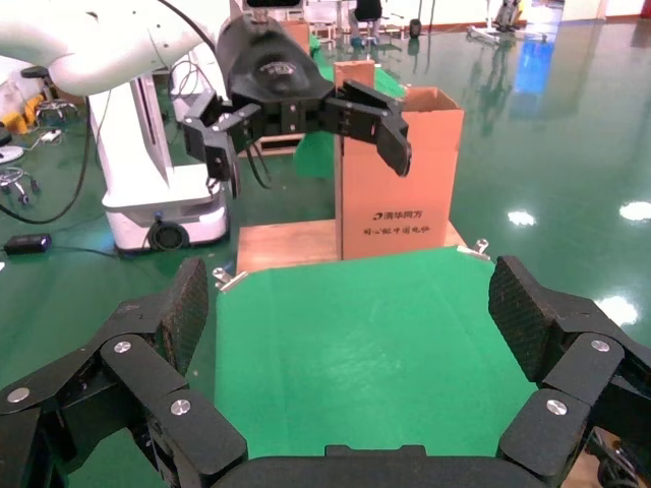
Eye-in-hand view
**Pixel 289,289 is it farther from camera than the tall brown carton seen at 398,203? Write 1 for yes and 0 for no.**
0

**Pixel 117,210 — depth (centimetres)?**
215.8 cm

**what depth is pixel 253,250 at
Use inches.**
83.1 in

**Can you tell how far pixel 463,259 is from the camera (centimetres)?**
96.5 cm

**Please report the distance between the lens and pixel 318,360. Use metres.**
0.736 m

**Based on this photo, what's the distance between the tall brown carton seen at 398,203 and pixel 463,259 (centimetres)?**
65.9 cm

